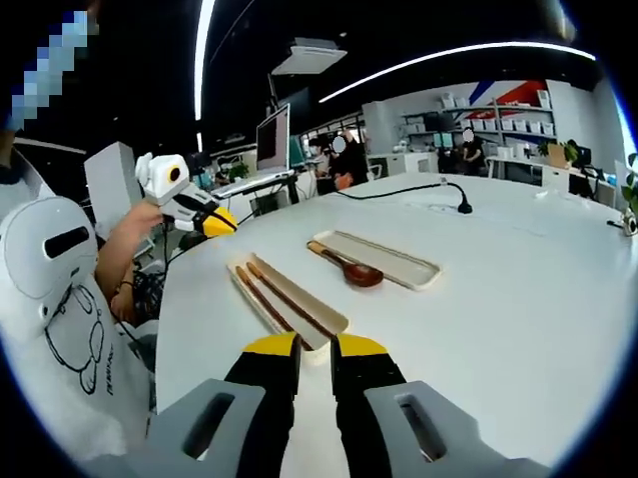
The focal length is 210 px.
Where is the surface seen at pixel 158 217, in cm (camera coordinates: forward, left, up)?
(27.9, 26.9, 3.6)

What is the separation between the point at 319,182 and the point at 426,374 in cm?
244.1

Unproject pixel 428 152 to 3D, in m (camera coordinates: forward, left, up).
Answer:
(3.285, -2.013, 1.594)

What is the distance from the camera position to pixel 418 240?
31.8cm

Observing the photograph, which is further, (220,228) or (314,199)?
(314,199)

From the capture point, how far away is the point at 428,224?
37.0 centimetres

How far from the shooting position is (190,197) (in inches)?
11.79

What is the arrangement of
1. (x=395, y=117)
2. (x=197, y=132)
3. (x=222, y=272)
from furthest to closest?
(x=395, y=117) → (x=197, y=132) → (x=222, y=272)

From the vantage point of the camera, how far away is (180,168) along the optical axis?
0.867ft

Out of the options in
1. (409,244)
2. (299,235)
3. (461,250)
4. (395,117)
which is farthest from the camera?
(395,117)

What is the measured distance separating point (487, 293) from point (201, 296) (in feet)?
1.231

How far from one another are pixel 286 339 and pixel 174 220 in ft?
0.918

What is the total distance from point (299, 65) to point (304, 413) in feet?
11.997

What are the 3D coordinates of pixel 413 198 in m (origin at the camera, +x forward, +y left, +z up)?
(0.554, -0.269, 0.116)

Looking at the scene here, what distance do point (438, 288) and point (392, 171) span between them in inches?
133.54

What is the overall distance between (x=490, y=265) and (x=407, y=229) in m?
0.178

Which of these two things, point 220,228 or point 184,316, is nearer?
point 184,316

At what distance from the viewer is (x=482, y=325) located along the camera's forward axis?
0.137 meters

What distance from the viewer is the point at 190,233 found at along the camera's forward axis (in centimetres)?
54.2

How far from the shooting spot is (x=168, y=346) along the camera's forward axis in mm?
177

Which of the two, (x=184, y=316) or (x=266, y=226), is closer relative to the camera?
(x=184, y=316)

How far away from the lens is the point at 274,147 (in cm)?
72.3

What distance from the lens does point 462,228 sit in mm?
322
